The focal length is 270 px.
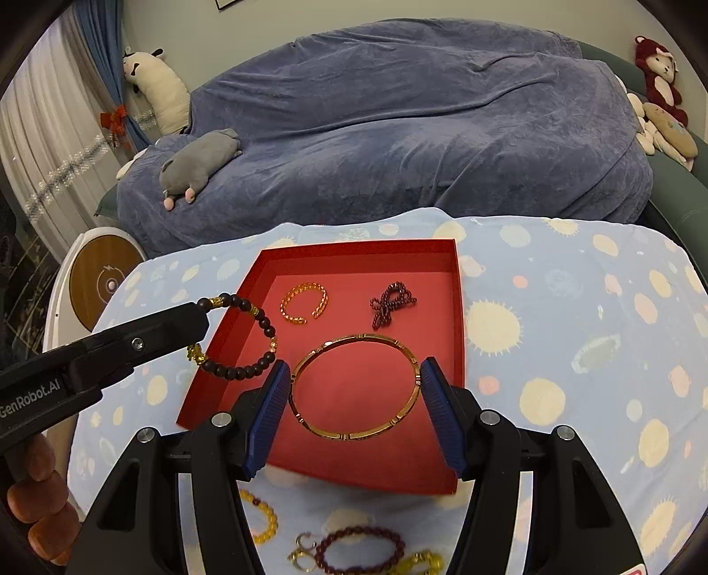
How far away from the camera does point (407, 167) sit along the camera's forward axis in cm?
70.8

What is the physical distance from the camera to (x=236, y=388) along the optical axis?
268 millimetres

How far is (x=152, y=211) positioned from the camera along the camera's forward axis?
0.91 metres

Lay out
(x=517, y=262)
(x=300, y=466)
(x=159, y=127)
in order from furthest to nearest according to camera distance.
(x=159, y=127) > (x=517, y=262) > (x=300, y=466)

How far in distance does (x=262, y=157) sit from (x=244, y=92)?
19.75 inches

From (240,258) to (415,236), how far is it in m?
0.28

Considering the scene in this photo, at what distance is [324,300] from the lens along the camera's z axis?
0.32m

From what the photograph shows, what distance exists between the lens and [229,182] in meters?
0.87

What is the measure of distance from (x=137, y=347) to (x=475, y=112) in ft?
3.85

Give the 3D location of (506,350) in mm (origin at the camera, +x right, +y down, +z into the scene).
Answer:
(144, 50, 231)

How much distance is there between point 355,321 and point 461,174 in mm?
614

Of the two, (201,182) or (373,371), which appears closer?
(373,371)

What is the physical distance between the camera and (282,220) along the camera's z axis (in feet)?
2.82

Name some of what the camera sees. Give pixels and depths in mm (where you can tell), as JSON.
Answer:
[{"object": "thin gold hoop bangle", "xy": [354, 387]}, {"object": "dark red bead bracelet", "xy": [359, 550]}, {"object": "grey plush toy", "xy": [199, 163], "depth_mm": 872}, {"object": "gold open bangle", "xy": [304, 303]}, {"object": "red tray", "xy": [359, 250], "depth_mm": 313}, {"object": "blue-covered sofa", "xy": [398, 132], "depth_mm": 776}]

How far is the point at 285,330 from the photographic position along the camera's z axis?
309 millimetres

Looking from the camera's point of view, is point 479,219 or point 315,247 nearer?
point 315,247

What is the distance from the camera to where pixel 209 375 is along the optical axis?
0.25 metres

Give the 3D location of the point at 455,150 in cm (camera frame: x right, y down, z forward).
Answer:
(28.7, -42.4, 67.0)
